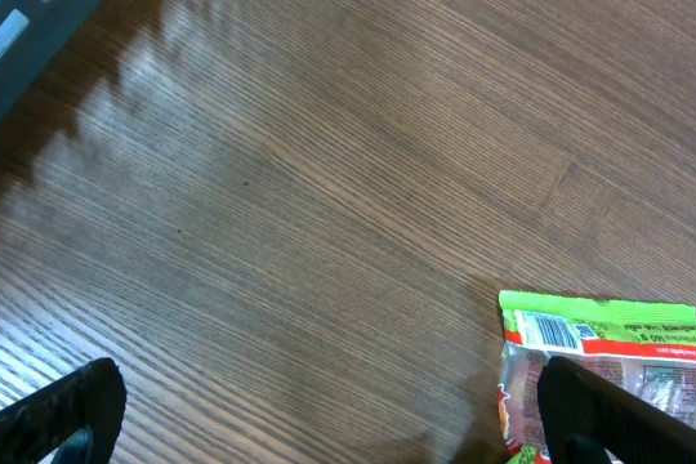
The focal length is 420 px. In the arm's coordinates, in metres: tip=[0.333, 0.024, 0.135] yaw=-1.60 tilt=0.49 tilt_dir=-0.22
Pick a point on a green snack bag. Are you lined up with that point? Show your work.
Green snack bag: pixel (632, 339)
Going straight down, the gripper lands at: (305, 297)
Offset right in the image ≈ 0.208 m
Offset up in the image ≈ -0.027 m
Image right, in the arm's axes = (cos(yaw), sin(yaw)) = (cos(-1.60), sin(-1.60)) = (-0.029, -1.000)
Image up, in the arm's axes = (-sin(yaw), cos(yaw)) = (1.000, -0.029)
Move = offset right × image right + offset up × image up = 0.208 × (-0.029, -1.000) + (-0.027) × (1.000, -0.029) = (-0.033, -0.207) m
Goal = tip + move = (0.333, 0.024) + (-0.033, -0.207) = (0.300, -0.183) m
Distance to move = √((-0.033)² + (-0.207)²) = 0.210 m
Lined up (within 0.02 m)? 0.210 ≥ 0.02, so no
